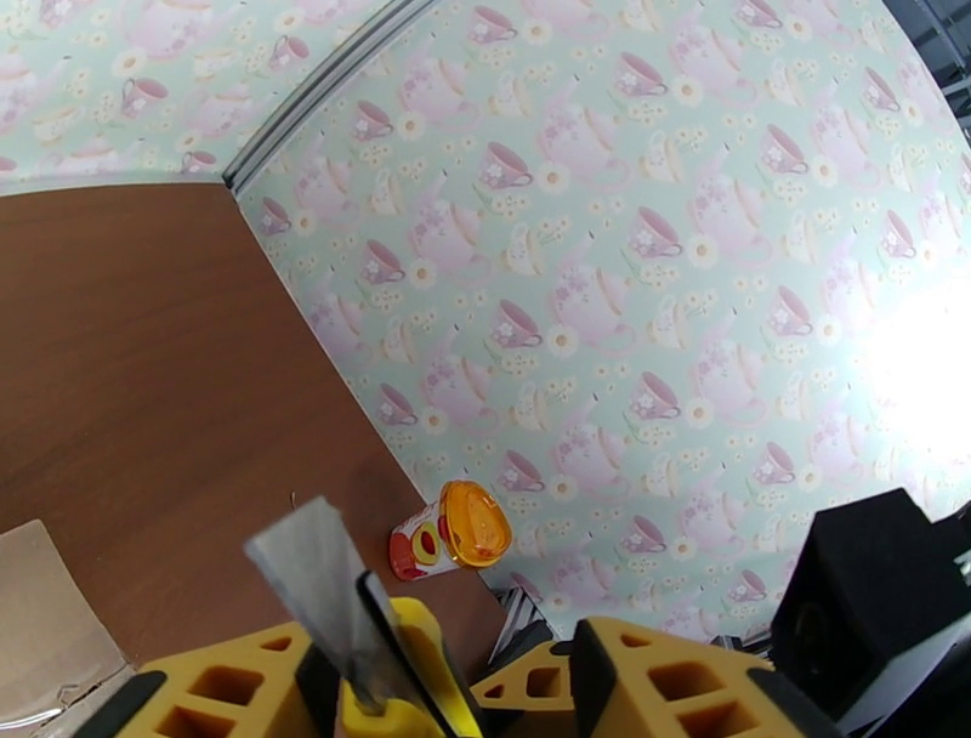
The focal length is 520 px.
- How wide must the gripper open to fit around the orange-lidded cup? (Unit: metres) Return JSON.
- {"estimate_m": 0.079}
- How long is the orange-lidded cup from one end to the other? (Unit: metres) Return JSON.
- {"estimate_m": 0.124}
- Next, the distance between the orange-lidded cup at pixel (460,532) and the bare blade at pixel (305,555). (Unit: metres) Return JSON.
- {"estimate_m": 0.430}
